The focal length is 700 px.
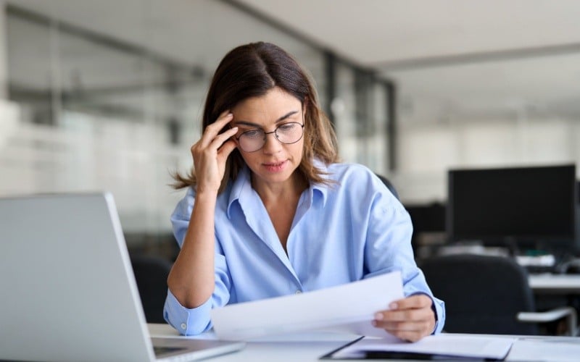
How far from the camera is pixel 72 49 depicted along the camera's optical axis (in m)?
4.66

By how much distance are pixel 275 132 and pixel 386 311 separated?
53 cm

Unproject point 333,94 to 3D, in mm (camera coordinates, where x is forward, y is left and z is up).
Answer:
(9352, -584, 1154)

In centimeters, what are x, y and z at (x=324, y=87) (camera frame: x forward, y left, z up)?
(919, -45, 122)

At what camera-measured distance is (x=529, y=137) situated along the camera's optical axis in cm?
915

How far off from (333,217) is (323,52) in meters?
7.67

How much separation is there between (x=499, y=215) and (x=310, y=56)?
5417 millimetres

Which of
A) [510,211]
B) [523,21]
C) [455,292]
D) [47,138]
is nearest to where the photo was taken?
[455,292]

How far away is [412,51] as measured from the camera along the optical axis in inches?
351

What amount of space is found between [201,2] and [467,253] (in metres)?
4.29

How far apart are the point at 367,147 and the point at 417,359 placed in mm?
8851

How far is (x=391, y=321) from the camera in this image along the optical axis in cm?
119

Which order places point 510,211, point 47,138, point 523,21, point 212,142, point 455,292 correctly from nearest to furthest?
point 212,142
point 455,292
point 510,211
point 47,138
point 523,21

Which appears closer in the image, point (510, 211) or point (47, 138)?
point (510, 211)

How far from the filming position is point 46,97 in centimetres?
444

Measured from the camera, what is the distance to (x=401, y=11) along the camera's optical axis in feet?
23.7

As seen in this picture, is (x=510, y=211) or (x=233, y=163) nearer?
(x=233, y=163)

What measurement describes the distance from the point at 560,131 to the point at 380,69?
2.53m

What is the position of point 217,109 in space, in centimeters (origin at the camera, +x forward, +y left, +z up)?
(162, 17, 17)

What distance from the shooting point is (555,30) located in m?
7.93

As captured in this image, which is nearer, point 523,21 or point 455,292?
point 455,292

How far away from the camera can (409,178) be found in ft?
32.2

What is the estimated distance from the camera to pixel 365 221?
155 centimetres
